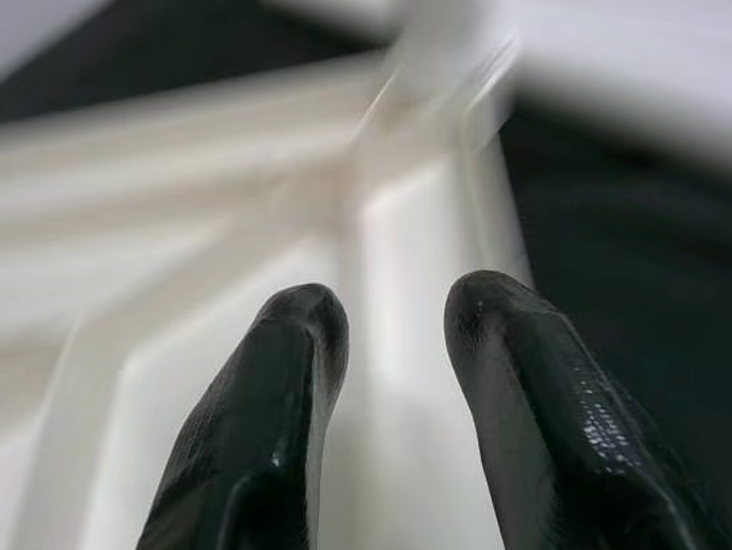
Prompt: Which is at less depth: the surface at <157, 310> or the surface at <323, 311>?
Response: surface at <323, 311>

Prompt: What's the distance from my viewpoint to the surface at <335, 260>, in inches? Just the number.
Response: 7.2

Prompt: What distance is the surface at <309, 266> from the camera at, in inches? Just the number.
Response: 7.3

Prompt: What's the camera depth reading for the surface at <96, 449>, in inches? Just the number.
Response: 6.5

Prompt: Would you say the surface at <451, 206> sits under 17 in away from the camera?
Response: Yes.

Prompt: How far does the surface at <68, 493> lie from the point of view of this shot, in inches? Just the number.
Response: 6.2

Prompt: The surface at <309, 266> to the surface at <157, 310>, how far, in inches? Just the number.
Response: 2.2

